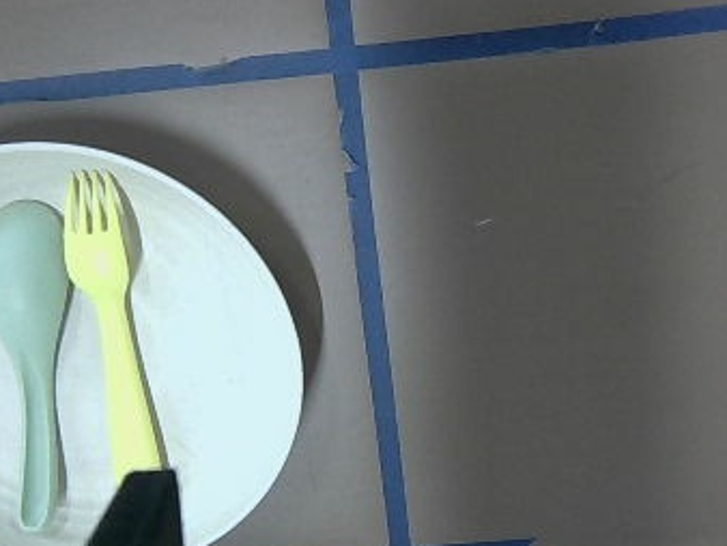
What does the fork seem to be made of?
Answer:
Plastic
Depth estimate for the surface at [263, 192], please. In millimeters, please.
Answer:
417 millimetres
How far away from the viewer does the plate @ [222, 360] sit, in millimeters?
Answer:
444 millimetres
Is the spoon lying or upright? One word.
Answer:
Lying
distance camera the fork @ [117, 340]
In millimeters, please.
Answer:
432 millimetres
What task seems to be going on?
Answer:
The gripper seems to be placing a fork on a plate or picking it up.
what's the real distance the plate @ [222, 360] to the fork @ [117, 340]
In millimeters, please.
Answer:
45 millimetres
